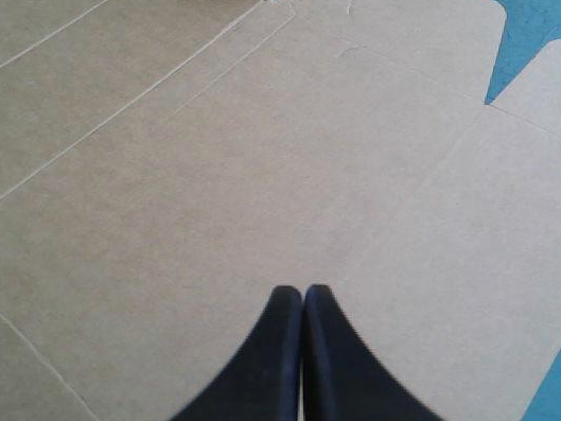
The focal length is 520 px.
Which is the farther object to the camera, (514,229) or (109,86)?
(109,86)

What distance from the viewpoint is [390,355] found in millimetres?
250

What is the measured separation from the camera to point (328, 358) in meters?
0.088

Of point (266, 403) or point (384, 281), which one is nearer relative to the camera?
point (266, 403)

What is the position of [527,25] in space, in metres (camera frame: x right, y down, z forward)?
(0.178, -0.133, 0.371)

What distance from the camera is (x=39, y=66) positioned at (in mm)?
350

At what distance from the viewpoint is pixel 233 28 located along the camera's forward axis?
0.371m

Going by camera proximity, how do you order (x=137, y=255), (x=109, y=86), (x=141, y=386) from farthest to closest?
(x=109, y=86) > (x=137, y=255) > (x=141, y=386)

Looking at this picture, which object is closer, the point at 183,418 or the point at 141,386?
the point at 183,418

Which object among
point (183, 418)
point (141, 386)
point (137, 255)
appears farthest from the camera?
point (137, 255)

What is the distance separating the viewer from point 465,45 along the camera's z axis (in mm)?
361

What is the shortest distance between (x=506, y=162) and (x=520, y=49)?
0.339ft

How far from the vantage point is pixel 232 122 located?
32.5 cm

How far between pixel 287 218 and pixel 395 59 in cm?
14.6

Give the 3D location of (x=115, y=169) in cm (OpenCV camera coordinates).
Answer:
(-9.6, -2.4, 30.6)

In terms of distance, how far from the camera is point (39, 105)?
332 mm

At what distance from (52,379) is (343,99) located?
0.737 ft

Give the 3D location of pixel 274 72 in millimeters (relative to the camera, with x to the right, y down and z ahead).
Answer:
(-4, -93, 348)

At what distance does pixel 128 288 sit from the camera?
0.879 feet

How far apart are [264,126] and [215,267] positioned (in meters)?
0.099

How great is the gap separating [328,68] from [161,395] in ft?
0.740

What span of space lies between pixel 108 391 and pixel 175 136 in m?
0.148

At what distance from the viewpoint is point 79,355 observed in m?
0.251
